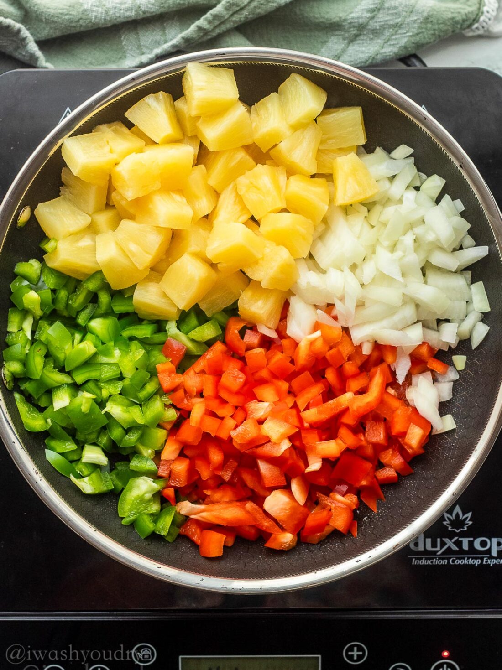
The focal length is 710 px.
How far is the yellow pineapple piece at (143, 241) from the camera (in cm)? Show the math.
Edge pixels: (113, 232), (169, 244)
Actual size ~ 3.4 cm
Apparent size = sqrt((169 - 113)**2 + (244 - 232)**2) = 57 px
Depth = focal length * actual size / apparent size = 710 * 3.4 / 57 = 42.4 cm
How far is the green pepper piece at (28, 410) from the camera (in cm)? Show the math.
Edge pixels: (17, 392), (33, 432)
Actual size ~ 2.6 cm
Apparent size = sqrt((33 - 17)**2 + (432 - 392)**2) = 43 px
Depth = focal length * actual size / apparent size = 710 * 2.6 / 43 = 42.9 cm
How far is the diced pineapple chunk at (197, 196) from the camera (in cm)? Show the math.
Edge pixels: (192, 168), (209, 213)
Actual size ~ 2.9 cm
Apparent size = sqrt((209 - 192)**2 + (213 - 168)**2) = 48 px
Depth = focal length * actual size / apparent size = 710 * 2.9 / 48 = 42.9 cm
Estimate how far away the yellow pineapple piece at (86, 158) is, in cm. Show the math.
Edge pixels: (63, 158), (117, 158)
Actual size ~ 3.1 cm
Apparent size = 117 - 63 = 54 px
Depth = focal length * actual size / apparent size = 710 * 3.1 / 54 = 40.8 cm
